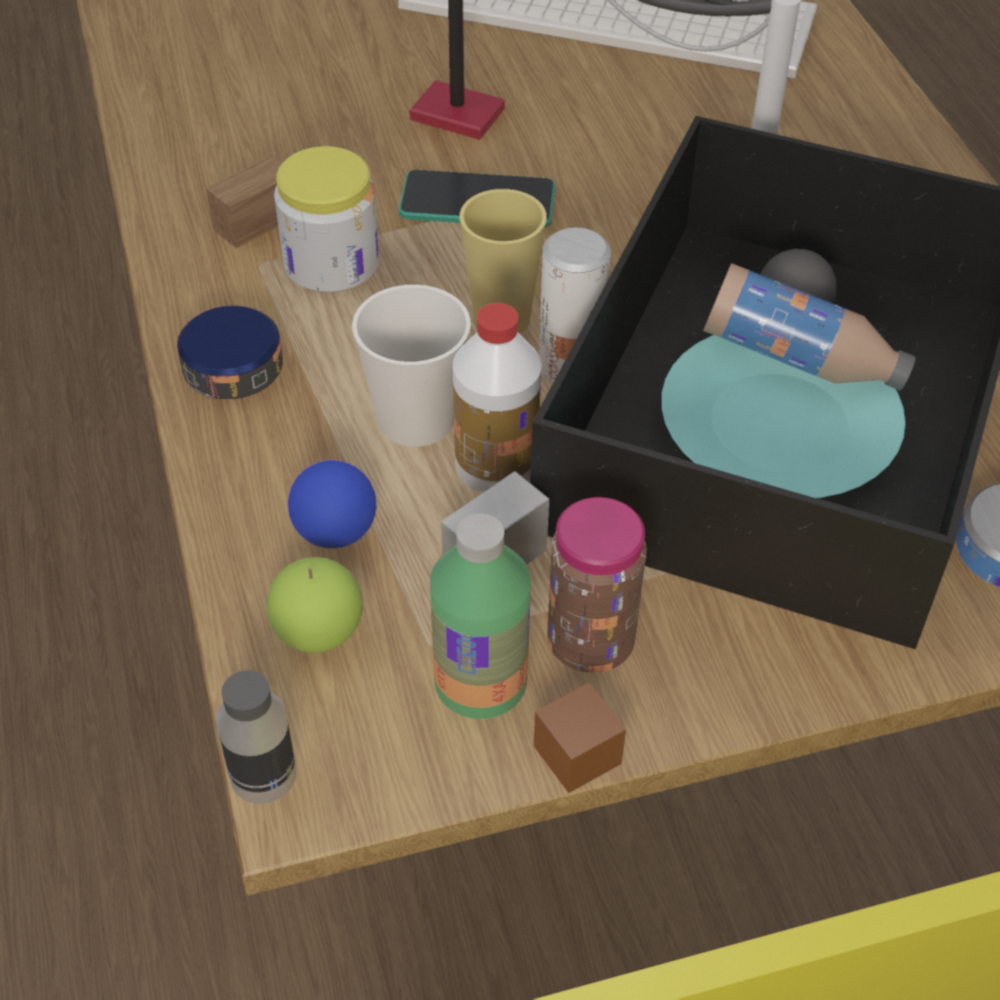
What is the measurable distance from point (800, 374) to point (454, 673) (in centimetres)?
43.7

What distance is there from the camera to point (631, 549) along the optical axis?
995mm

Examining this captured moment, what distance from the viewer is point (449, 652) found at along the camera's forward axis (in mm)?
1009

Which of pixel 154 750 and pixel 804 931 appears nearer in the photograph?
pixel 804 931

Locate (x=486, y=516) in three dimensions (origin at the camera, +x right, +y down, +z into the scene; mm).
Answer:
(-9, 10, 963)

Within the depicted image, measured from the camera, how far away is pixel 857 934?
0.82 meters

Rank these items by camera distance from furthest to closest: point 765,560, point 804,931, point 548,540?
point 548,540
point 765,560
point 804,931

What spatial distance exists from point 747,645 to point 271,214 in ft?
2.00

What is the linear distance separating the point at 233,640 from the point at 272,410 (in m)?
0.23

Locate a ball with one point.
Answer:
(332, 504)

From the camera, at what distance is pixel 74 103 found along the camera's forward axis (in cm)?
314.9

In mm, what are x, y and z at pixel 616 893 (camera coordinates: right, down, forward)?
(153, 517, 1996)

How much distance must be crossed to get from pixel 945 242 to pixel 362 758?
2.239 feet

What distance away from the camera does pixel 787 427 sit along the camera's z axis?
1.23 metres

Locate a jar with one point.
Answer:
(595, 584)

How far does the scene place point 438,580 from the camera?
38.66 inches

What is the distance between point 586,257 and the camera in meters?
1.18

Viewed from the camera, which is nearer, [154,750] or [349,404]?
[349,404]

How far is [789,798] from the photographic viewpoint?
2.09 m
